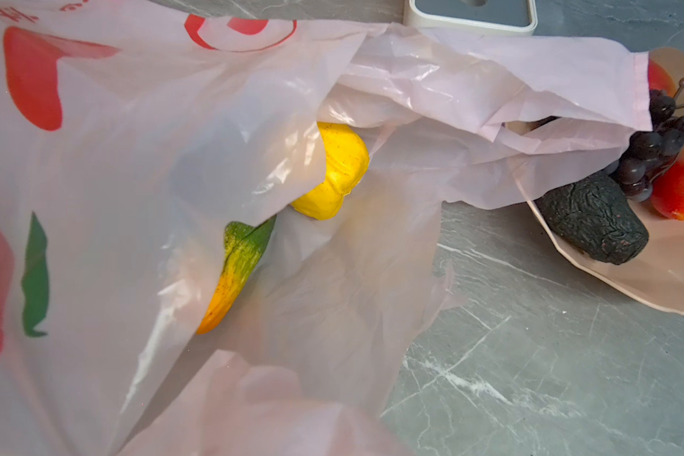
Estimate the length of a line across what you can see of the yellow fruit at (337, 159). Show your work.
Real size: about 6.5 cm
Endpoints: (318, 219), (348, 126)
Size in the image = sqrt((348 - 318)^2 + (219 - 126)^2) = 98 px
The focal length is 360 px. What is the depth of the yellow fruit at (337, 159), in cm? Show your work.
Distance = focal length * real size / size in the image = 360 * 6.5 / 98 = 23.9 cm
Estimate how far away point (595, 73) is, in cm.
19.8
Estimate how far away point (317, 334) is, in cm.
27.1
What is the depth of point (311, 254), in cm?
29.3
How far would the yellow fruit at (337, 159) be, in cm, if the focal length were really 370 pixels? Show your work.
Distance = focal length * real size / size in the image = 370 * 6.5 / 98 = 24.5 cm
